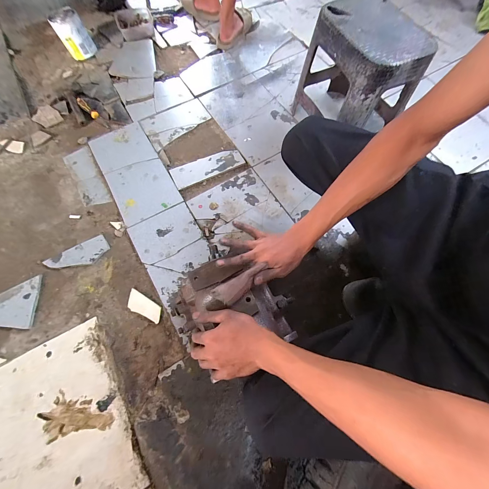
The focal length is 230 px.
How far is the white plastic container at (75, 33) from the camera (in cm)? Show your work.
Edge pixels: (58, 9), (90, 58)
True size ≈ 24.1 cm
Size in the image = √((90 - 58)² + (58 - 9)²) = 59 px
Depth = focal length · true size / size in the image = 230 · 24.1 / 59 = 93.9 cm
